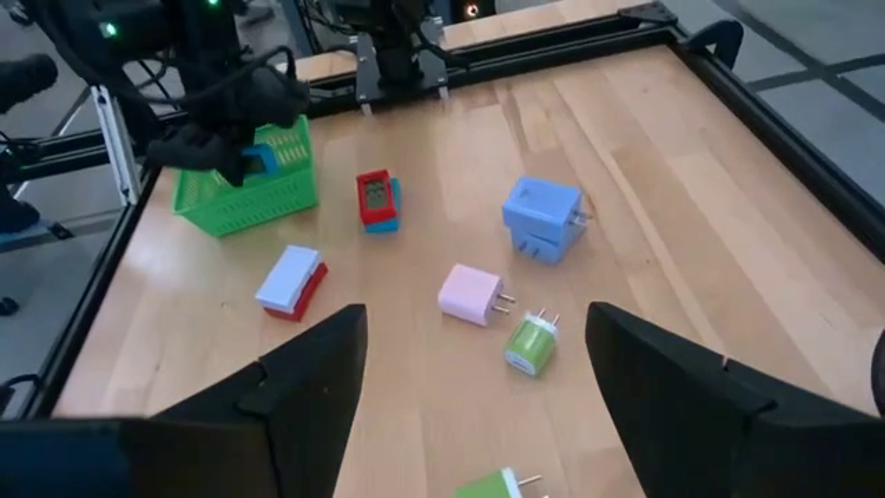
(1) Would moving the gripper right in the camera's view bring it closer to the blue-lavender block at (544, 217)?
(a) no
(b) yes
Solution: b
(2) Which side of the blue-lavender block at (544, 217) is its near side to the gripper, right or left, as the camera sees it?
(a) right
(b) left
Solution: b
